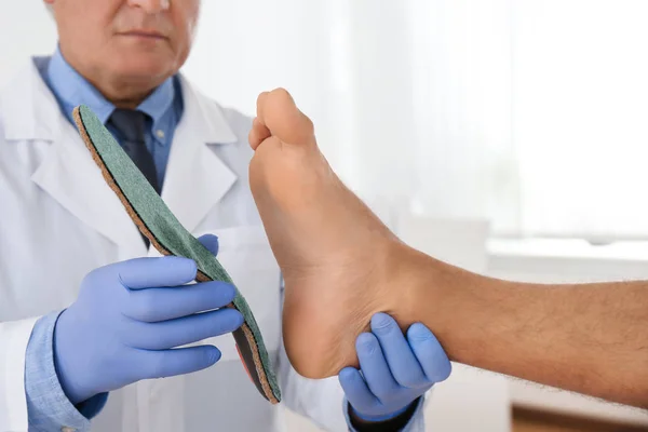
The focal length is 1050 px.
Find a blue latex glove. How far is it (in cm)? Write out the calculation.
Position in the image: (140, 324)
Opposite edges: (54, 361), (231, 285)
Apparent size = sqrt((231 - 54)^2 + (361 - 285)^2) = 193 px
Actual size ≈ 14.8 cm
Depth = focal length * actual size / apparent size = 1050 * 14.8 / 193 = 80.5 cm
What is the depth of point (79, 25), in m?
1.02
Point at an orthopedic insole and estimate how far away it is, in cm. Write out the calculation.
Position in the image: (173, 240)
Opposite edges: (76, 108), (279, 400)
Apparent size = sqrt((279 - 76)^2 + (400 - 108)^2) = 356 px
Actual size ≈ 25.7 cm
Depth = focal length * actual size / apparent size = 1050 * 25.7 / 356 = 75.8 cm
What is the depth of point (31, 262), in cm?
99.3
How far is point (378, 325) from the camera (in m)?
0.86
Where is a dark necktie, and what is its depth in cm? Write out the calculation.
Position in the image: (135, 144)
Opposite edges: (123, 109), (148, 245)
Apparent size = sqrt((148 - 123)^2 + (245 - 109)^2) = 138 px
Actual size ≈ 14.1 cm
Depth = focal length * actual size / apparent size = 1050 * 14.1 / 138 = 107.3 cm
